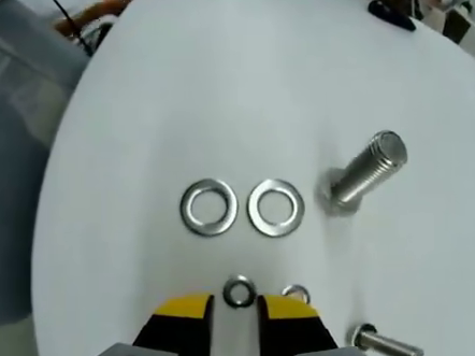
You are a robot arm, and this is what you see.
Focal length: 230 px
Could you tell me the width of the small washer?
1.9 cm
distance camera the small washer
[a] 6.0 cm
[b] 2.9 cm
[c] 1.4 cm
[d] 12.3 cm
[d]
